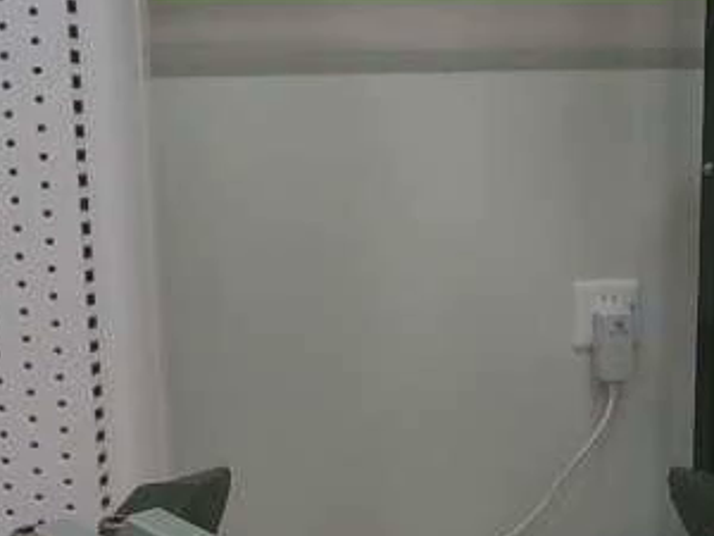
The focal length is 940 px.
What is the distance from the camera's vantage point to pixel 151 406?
1.975 feet

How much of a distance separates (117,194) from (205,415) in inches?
23.28

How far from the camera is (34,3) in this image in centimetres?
52.0

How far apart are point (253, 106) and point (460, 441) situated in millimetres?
471

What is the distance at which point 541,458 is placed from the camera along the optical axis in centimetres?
116.3

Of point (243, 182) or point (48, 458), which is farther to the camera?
point (243, 182)

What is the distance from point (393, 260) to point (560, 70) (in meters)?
0.299

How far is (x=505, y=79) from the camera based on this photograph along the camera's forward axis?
1091 millimetres

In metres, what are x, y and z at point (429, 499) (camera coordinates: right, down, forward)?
(0.090, 0.284, 1.151)

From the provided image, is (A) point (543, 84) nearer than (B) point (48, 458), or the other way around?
(B) point (48, 458)

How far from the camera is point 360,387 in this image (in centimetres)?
112.0

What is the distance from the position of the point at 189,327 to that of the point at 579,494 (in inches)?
20.85

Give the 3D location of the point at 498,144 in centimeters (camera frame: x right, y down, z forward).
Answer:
(16.8, -14.5, 110.0)

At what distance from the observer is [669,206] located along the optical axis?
1141 millimetres

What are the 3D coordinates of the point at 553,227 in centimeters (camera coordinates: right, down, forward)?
(23.8, -4.8, 112.4)

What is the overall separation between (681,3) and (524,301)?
404 millimetres

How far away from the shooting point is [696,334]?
1.169 meters

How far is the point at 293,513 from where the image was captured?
113.0 centimetres

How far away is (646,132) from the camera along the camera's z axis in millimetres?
1123

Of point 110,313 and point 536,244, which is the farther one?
point 536,244

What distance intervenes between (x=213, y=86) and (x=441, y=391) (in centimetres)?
44.5
